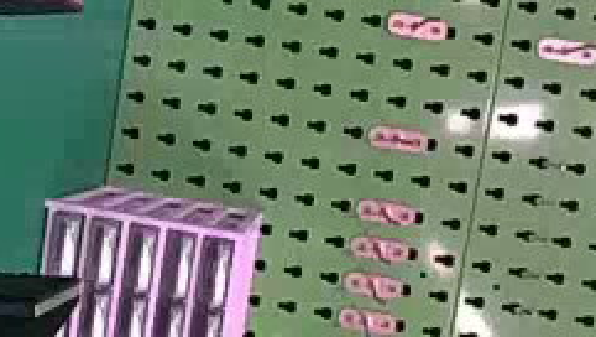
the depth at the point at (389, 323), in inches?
28.7 in
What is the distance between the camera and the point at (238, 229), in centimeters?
60.7 cm
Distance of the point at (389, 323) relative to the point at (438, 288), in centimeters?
8.2 cm
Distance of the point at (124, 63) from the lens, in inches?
28.4 in
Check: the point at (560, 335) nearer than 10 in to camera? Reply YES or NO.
NO
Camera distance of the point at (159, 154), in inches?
28.7 in
